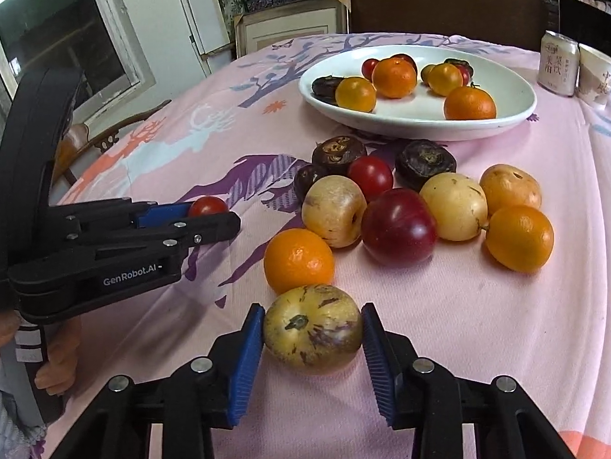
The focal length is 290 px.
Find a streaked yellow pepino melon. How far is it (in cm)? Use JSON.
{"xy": [312, 329], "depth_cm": 10.1}
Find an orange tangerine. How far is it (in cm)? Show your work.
Pixel: (299, 260)
Edges: (263, 266), (331, 251)
Span in the image = sqrt((331 - 263)^2 + (266 - 251)^2) = 70 px
Actual span: about 3.4 cm
Distance from the camera = focal length * actual span / span in the image = 290 * 3.4 / 70 = 14.1 cm
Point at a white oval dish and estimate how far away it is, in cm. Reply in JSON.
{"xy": [510, 103], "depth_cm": 21.8}
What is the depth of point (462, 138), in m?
0.190
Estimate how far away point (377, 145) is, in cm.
22.7
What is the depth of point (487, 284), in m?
0.131
